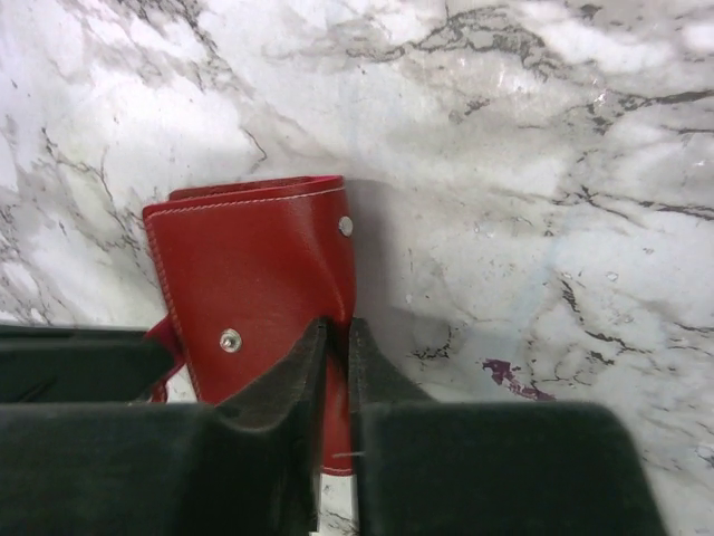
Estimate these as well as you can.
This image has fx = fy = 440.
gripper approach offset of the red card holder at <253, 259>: 1.5 cm
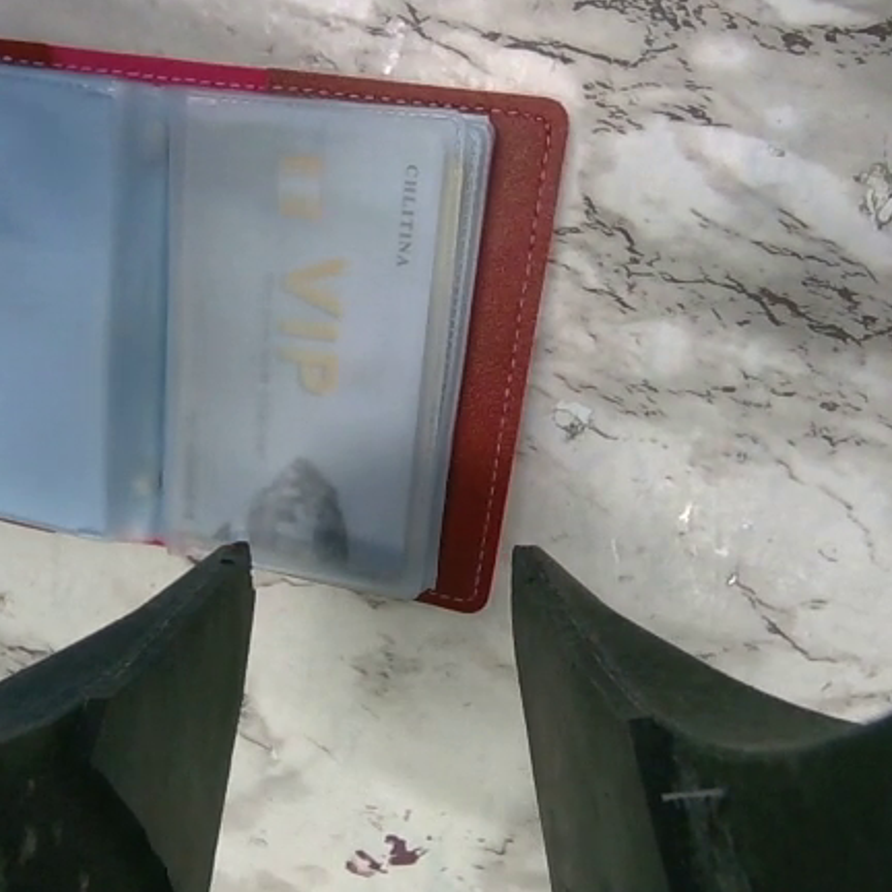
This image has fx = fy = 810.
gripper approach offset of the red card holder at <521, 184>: 5.9 cm
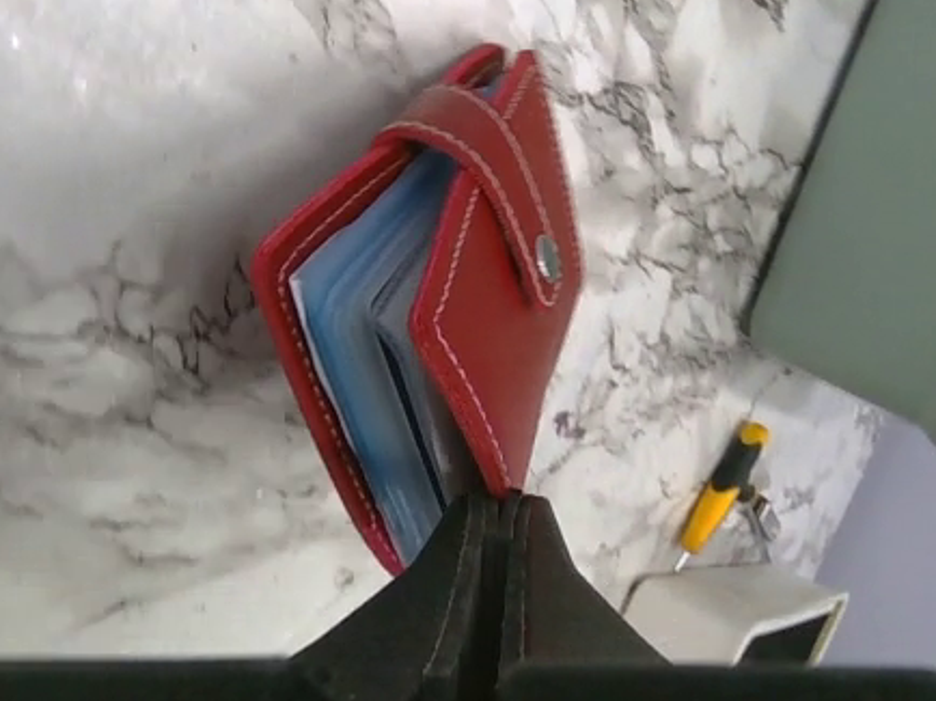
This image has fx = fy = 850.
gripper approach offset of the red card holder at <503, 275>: 3.6 cm
